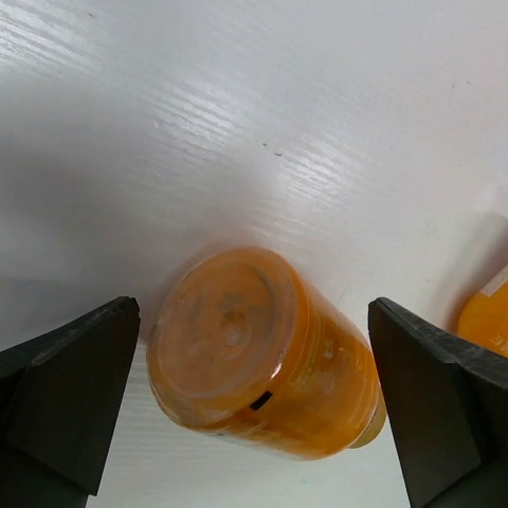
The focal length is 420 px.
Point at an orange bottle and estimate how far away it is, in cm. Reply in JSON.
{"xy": [258, 364], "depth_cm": 11.5}
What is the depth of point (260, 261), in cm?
13.5
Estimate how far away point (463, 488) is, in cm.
8.0
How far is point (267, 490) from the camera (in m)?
0.229
